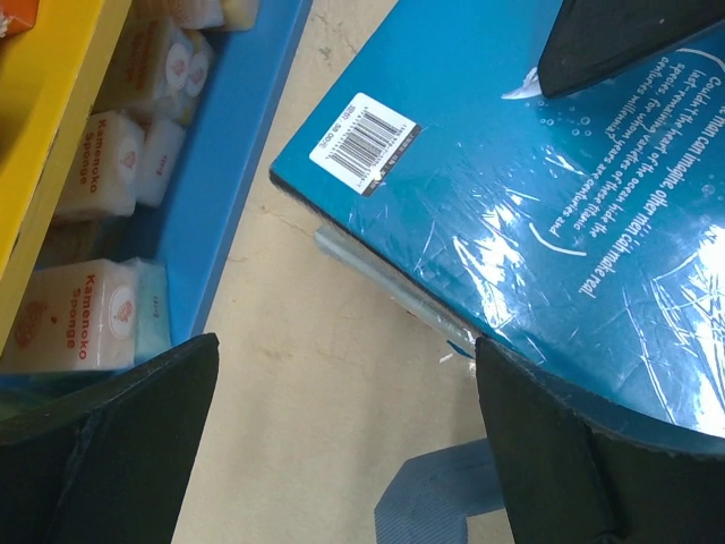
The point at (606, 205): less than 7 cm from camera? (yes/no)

No.

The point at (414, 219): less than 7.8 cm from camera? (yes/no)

No.

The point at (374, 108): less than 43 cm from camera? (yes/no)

Yes.

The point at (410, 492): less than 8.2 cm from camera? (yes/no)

No.

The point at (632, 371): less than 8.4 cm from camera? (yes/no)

No.

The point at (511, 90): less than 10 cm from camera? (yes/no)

No.

